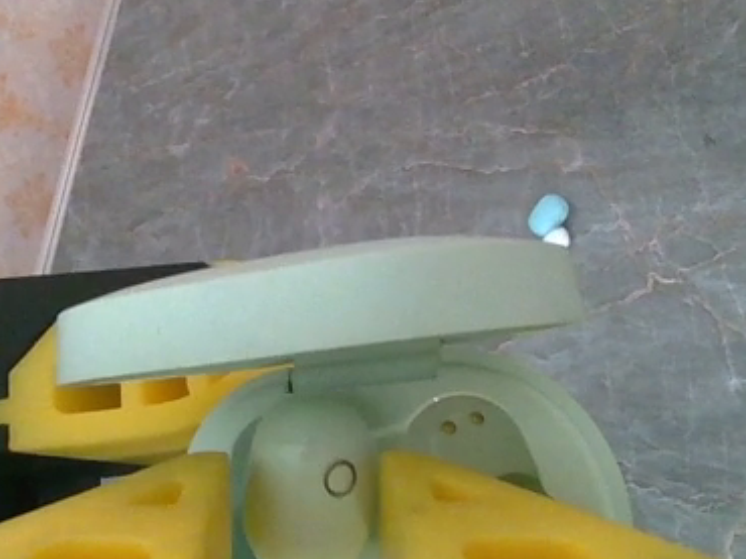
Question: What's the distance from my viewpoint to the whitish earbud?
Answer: 3.5 inches

